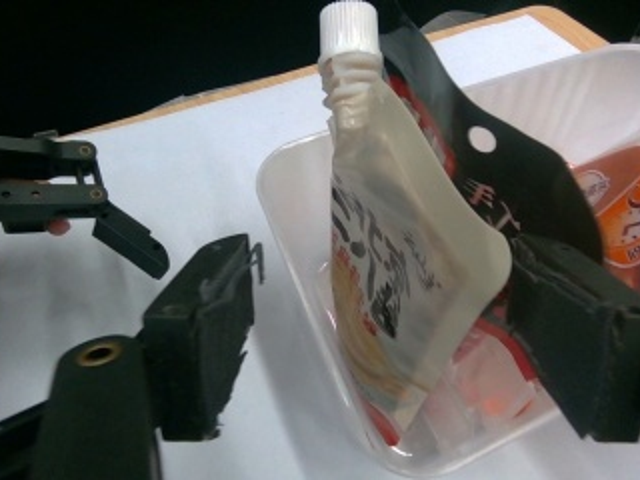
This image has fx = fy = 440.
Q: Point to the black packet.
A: <491, 169>
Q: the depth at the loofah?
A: I can't find the loofah in this picture.
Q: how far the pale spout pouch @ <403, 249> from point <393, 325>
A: 31 mm
